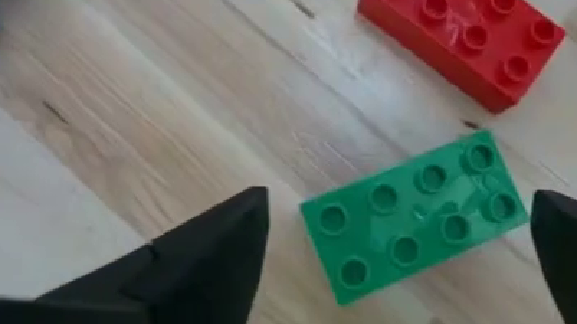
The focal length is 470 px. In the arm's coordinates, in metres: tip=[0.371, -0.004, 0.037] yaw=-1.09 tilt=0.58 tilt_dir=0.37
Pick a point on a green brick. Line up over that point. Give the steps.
Green brick: pixel (412, 231)
Going straight down, the gripper lands at: (387, 210)
Gap right in the image ≈ 0.007 m
Gap up in the image ≈ -0.006 m
Image right, in the arm's axes = (cos(yaw), sin(yaw)) = (cos(-1.09), sin(-1.09)) = (0.462, -0.887)
Image up, in the arm's axes = (-sin(yaw), cos(yaw)) = (0.887, 0.462)
Move = gap right * image right + gap up * image up = 0.007 * (0.462, -0.887) + (-0.006) * (0.887, 0.462) = (-0.002, -0.009) m
Target = tip + move = (0.371, -0.004) + (-0.002, -0.009) = (0.369, -0.013) m
Length of the move = sqrt((-0.002)^2 + (-0.009)^2) = 0.009 m
Lined up to begin with (within 0.02 m)? 0.009 < 0.02, so yes
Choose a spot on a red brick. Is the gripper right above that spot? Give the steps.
Red brick: pixel (461, 15)
Going straight down, the gripper lands at: (387, 210)
Gap right in the image ≈ 0.025 m
Gap up in the image ≈ 0.064 m
Image right, in the arm's axes = (cos(yaw), sin(yaw)) = (cos(-1.09), sin(-1.09)) = (0.462, -0.887)
Image up, in the arm's axes = (-sin(yaw), cos(yaw)) = (0.887, 0.462)
Move = gap right * image right + gap up * image up = 0.025 * (0.462, -0.887) + 0.064 * (0.887, 0.462) = (0.068, 0.007) m
Target = tip + move = (0.371, -0.004) + (0.068, 0.007) = (0.439, 0.003) m
Length of the move = sqrt(0.068^2 + 0.007^2) = 0.068 m
Lined up (within 0.02 m)? 0.068 >= 0.02, so no
